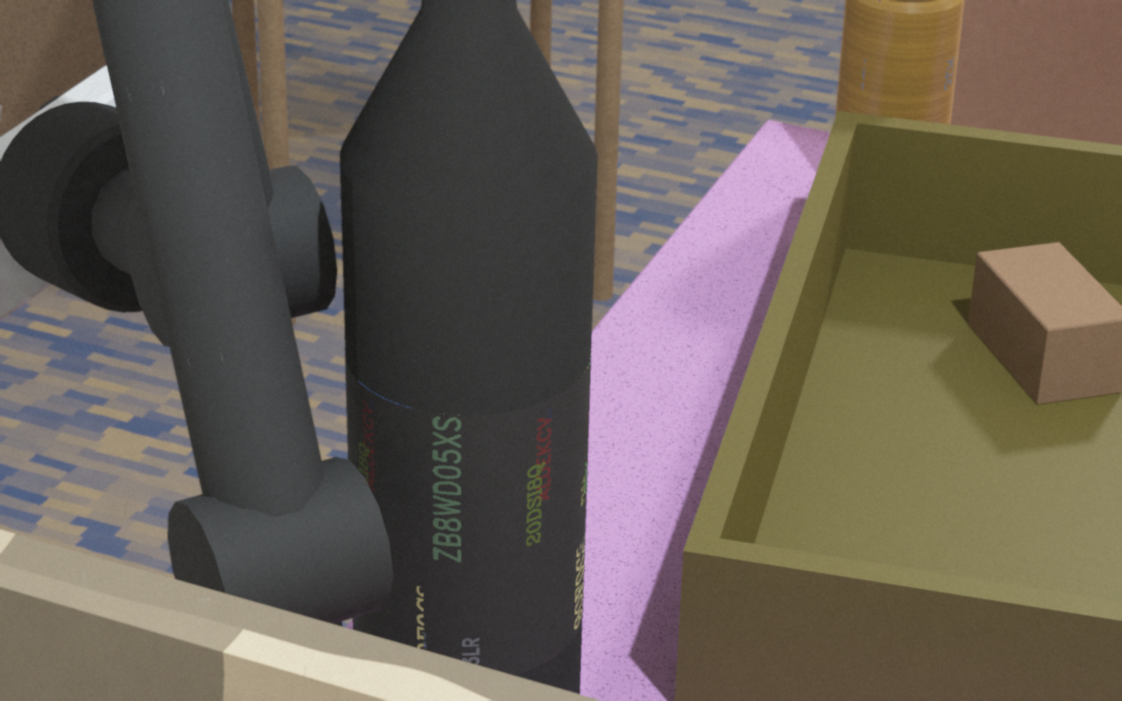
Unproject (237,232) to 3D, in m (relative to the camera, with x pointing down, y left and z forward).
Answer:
(-0.038, 0.104, 0.777)

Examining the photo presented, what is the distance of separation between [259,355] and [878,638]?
0.873 ft

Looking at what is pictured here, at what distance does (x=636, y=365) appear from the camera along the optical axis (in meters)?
1.158

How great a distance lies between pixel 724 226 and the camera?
4.211 feet

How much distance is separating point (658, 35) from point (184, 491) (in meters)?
1.330

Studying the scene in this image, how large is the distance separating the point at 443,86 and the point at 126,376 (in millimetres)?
1983

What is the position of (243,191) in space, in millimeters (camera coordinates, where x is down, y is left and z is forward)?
(-51, 102, 780)

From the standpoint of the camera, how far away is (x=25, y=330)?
2.796m

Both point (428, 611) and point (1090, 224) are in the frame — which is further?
point (1090, 224)

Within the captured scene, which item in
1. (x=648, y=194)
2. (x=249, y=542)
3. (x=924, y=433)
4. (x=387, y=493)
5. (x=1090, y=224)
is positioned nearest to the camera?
(x=249, y=542)

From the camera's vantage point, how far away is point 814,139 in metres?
1.377

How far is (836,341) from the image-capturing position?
1.177 m

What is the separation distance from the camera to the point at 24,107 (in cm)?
306.1

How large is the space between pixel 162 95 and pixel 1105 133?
906 mm

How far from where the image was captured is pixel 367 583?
2.618 feet

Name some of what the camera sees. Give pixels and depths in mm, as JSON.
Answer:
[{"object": "box", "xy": [1047, 322], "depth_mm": 1114}]

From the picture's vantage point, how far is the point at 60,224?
892 millimetres

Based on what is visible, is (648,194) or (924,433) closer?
(924,433)
